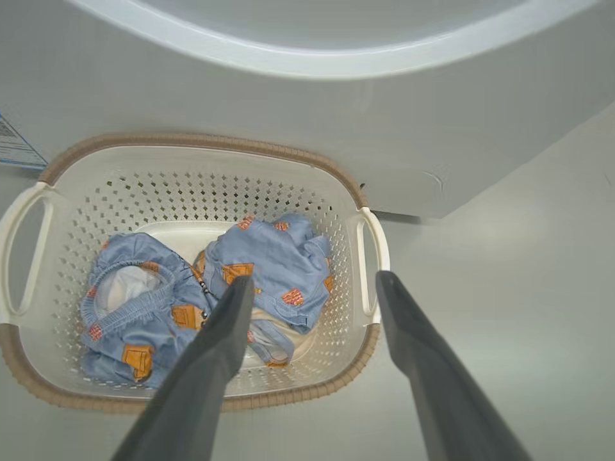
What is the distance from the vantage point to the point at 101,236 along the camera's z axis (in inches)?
12.50

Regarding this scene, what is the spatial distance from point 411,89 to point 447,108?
0.04 m

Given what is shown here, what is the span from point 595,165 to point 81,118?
932 mm

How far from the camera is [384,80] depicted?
0.23 meters

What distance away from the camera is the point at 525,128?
0.27 metres

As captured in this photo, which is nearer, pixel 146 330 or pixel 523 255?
pixel 146 330

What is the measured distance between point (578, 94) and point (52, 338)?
44.5 centimetres

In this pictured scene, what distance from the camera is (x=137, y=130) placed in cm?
28.6

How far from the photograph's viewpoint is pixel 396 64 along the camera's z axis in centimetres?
22.4

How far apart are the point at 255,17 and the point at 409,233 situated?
36.3cm

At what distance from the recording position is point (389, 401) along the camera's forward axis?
383mm

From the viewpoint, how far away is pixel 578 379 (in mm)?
460

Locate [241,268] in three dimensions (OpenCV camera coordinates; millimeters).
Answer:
(-65, 38, 317)

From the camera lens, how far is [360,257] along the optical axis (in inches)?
11.92

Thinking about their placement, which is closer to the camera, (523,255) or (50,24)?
(50,24)

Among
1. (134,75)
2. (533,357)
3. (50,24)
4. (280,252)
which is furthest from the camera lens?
(533,357)

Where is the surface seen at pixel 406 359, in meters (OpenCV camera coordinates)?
(0.025, 0.033, 0.081)
